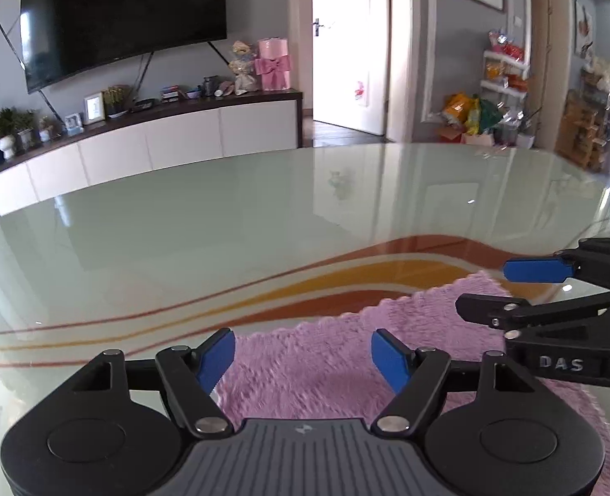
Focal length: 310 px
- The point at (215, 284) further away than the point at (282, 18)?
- No.
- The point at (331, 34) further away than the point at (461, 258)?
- Yes.
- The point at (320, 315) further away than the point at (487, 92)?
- No.
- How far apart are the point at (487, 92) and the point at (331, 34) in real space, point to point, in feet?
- 4.4 ft.
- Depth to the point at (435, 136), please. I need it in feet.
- 6.9 ft.
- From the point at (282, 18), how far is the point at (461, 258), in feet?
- 5.7 ft.
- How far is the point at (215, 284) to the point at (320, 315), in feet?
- 0.3 ft.
